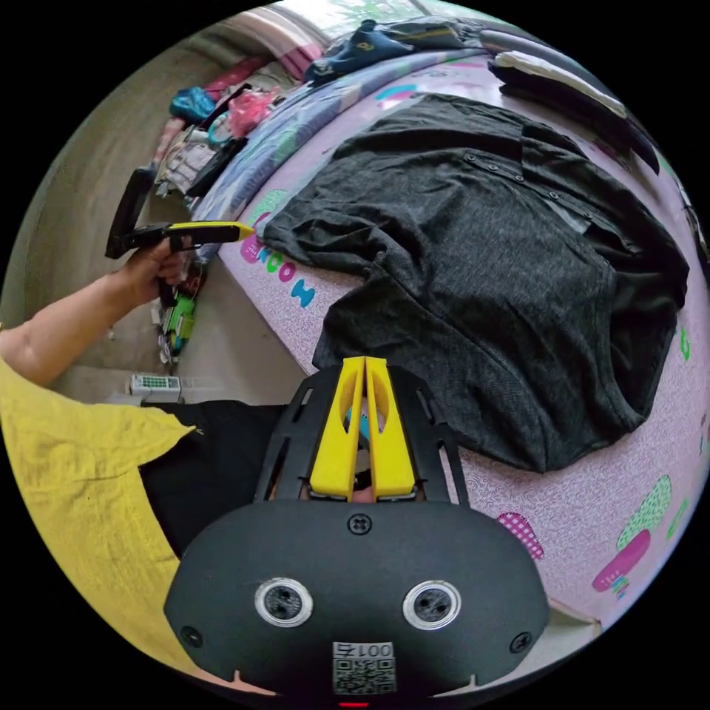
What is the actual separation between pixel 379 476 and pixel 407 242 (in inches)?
8.55

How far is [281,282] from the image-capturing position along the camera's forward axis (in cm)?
29.2

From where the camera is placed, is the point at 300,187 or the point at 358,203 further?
the point at 300,187

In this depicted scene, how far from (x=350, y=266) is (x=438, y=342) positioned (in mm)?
129

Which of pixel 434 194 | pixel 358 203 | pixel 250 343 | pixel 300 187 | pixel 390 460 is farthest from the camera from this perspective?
pixel 250 343

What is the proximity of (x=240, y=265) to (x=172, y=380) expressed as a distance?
2785 mm

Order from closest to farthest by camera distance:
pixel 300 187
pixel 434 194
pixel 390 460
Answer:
pixel 390 460 → pixel 434 194 → pixel 300 187

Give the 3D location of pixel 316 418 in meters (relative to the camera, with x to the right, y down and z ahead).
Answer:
(-0.017, 0.022, 0.080)

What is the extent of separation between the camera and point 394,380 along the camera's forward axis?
3.91 inches

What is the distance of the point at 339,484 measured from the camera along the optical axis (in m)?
0.059

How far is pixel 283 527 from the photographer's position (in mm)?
42

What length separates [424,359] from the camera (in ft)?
0.565

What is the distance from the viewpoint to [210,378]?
1725 millimetres

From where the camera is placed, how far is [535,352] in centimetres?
13.0

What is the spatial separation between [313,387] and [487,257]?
0.187 metres

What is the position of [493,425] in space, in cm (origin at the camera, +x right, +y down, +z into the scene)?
(10.8, 5.1, 14.1)

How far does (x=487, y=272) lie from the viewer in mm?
155

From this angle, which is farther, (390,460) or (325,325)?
(325,325)

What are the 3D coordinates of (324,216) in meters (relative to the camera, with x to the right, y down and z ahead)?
(-0.048, -0.207, 0.255)

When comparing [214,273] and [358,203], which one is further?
[214,273]

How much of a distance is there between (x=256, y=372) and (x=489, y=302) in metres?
1.457

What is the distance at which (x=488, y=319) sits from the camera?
5.94 inches
